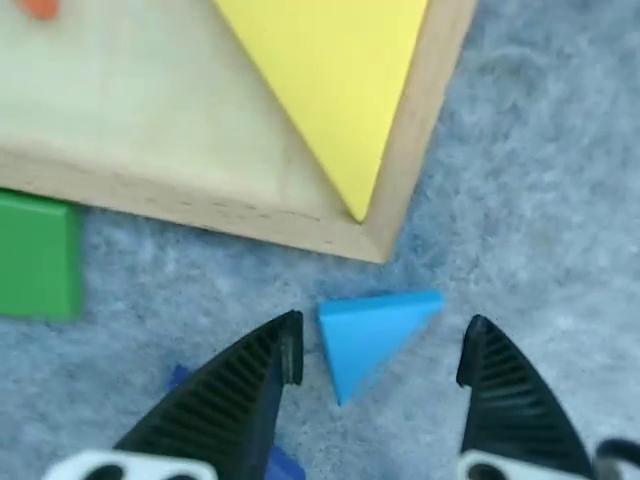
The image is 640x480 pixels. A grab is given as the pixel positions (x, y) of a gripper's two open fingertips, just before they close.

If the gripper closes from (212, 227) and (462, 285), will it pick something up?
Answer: No

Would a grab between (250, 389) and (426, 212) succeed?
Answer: No

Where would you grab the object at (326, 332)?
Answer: [[288, 285], [415, 362]]

